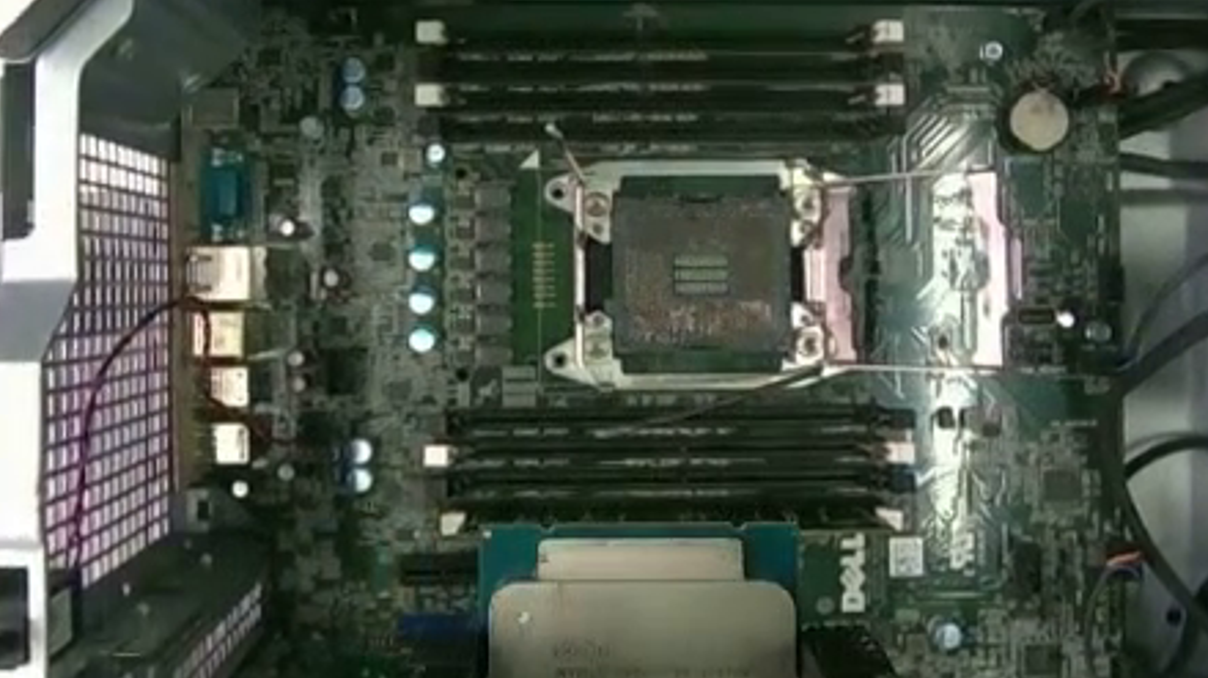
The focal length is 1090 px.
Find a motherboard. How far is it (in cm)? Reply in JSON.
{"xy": [630, 267], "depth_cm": 36.1}
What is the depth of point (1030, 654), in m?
0.36
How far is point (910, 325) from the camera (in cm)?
36.6
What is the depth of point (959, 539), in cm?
36.4
